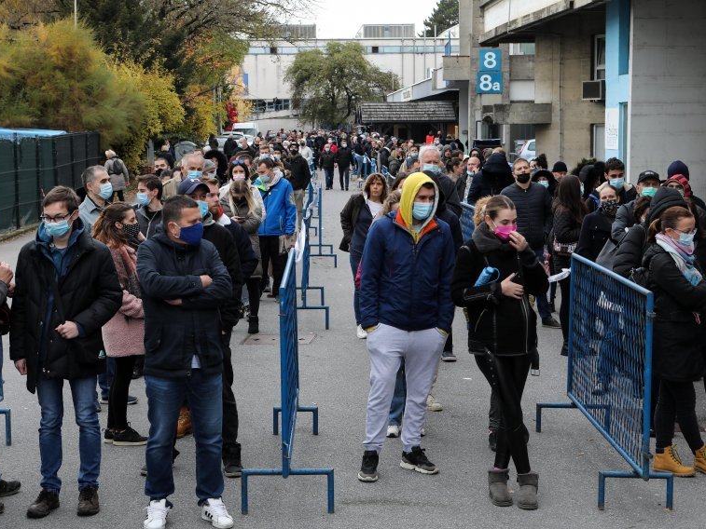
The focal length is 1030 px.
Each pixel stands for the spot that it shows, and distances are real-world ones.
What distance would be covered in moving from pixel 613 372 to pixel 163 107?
116ft

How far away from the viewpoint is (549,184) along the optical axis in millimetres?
13886

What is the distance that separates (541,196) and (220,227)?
5.20 meters

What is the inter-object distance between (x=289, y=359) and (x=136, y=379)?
11.3 ft

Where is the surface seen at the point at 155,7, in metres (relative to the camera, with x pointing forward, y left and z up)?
(43.19, 8.27, 10.75)

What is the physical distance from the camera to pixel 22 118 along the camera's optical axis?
104ft

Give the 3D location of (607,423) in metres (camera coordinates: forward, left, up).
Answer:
(6.79, -1.67, -1.04)

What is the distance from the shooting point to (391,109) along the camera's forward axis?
60.6 meters

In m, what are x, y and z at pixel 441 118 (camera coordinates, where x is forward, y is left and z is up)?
(59.93, -5.14, 8.46)

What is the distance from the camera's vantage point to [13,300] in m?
6.23

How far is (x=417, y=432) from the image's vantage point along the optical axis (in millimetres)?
6830

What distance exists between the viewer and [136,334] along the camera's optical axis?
7.51 meters

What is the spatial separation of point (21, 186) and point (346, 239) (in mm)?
15303

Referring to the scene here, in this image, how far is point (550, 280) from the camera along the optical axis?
754 centimetres

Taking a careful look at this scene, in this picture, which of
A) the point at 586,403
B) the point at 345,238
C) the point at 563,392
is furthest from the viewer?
the point at 345,238

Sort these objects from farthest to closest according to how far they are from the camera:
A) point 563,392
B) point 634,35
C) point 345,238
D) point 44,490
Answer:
point 634,35 → point 345,238 → point 563,392 → point 44,490

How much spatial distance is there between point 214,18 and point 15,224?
22.9 metres

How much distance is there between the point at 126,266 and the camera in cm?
783

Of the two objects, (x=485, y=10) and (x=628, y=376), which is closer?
(x=628, y=376)

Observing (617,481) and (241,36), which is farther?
(241,36)

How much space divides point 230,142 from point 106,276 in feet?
79.8

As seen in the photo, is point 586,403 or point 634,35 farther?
point 634,35

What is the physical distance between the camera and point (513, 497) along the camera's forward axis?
636cm
